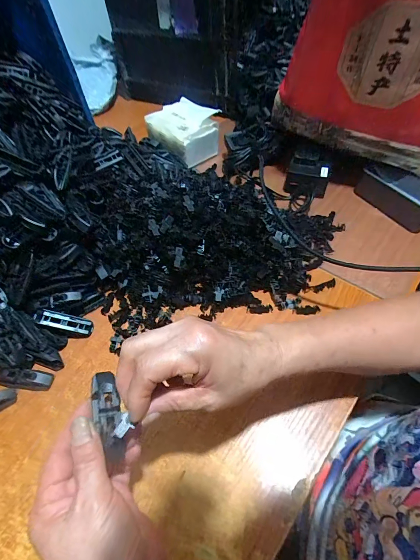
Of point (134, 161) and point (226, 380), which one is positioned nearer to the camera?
point (226, 380)

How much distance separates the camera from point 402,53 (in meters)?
0.387

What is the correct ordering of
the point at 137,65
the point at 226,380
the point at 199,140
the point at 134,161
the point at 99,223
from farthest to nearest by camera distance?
1. the point at 137,65
2. the point at 199,140
3. the point at 134,161
4. the point at 99,223
5. the point at 226,380

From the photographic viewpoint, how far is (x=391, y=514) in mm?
215

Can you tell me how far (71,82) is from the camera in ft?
1.775

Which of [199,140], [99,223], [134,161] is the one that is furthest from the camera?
[199,140]

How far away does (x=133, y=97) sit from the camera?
86.7cm

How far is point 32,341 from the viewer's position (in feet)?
1.275

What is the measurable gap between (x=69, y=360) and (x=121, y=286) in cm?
11.8

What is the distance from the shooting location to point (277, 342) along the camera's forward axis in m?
0.264

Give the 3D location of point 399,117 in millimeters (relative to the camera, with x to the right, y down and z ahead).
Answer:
(279, -238, 454)

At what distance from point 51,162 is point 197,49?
0.450 m

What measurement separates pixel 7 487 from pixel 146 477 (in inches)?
5.87

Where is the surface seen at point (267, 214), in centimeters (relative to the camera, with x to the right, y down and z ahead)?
(8.4, -9.6, 45.4)

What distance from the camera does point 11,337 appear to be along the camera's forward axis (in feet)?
1.253

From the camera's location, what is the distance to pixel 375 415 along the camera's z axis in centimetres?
42.3

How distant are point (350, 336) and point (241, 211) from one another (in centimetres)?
22.2

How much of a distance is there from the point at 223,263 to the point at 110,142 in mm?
329

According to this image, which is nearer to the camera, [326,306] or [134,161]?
[326,306]

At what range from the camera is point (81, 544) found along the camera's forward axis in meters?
0.196

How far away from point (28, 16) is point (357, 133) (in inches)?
21.23

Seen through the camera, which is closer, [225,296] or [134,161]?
[225,296]

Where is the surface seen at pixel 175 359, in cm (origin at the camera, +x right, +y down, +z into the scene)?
(-2.4, 5.6, 21.6)
